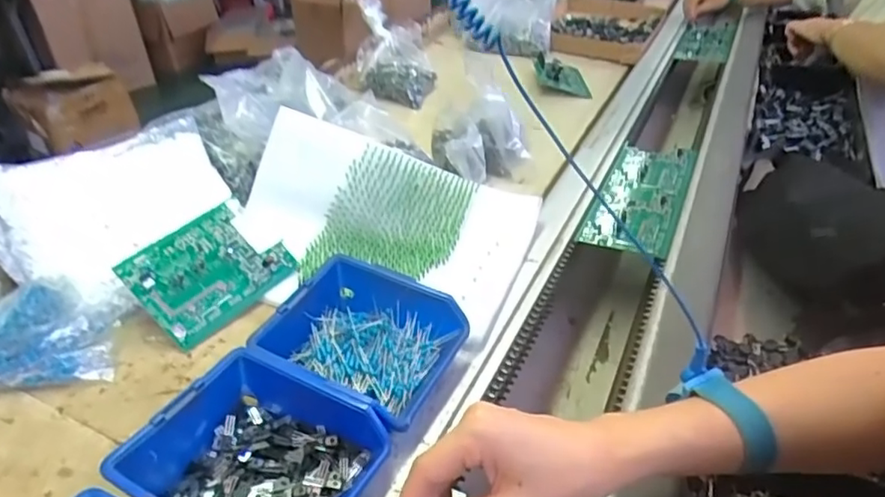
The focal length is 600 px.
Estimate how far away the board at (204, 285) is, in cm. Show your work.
Opposite edges: (166, 333), (281, 242)
True size ≈ 13.4 cm
Size in the image = √((281 − 166)² + (333 − 242)²) = 147 px
Depth = focal length × true size / size in the image = 600 × 13.4 / 147 = 54.7 cm
